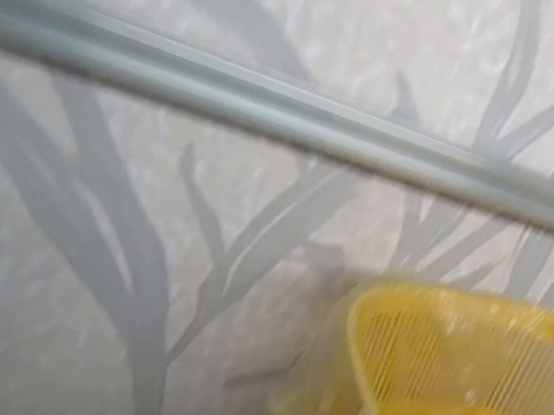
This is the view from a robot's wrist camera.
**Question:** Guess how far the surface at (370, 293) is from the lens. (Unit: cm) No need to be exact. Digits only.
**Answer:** 38

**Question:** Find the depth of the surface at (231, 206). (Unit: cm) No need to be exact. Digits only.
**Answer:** 47

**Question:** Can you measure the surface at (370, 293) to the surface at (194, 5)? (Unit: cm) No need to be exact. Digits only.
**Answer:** 21

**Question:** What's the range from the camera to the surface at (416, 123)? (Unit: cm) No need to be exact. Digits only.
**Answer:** 44

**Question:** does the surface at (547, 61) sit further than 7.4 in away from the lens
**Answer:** yep

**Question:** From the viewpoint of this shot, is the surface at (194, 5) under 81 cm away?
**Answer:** yep

